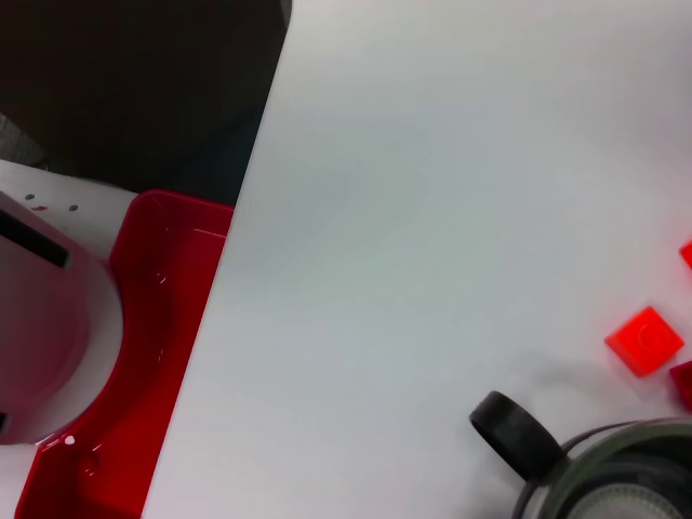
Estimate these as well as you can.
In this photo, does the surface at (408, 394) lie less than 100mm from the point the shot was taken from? no
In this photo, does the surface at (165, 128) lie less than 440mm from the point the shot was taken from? no
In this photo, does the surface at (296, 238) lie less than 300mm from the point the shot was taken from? yes
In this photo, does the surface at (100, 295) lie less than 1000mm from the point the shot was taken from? yes
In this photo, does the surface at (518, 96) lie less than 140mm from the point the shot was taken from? no
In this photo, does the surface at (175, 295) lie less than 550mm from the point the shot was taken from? no
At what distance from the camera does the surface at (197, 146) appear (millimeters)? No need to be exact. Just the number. 1019
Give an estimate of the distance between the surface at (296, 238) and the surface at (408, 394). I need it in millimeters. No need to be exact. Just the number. 64
